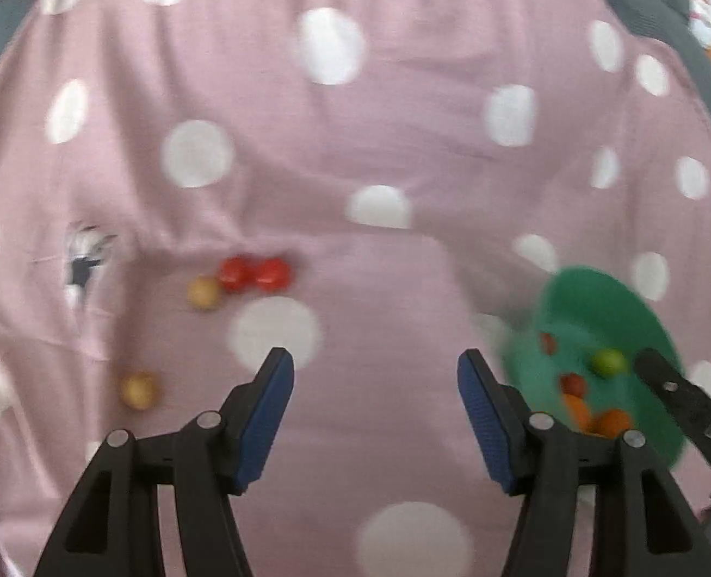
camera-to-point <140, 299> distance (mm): 231
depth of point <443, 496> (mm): 184
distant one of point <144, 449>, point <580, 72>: point <580, 72>
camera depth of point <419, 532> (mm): 165
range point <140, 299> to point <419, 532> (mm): 264
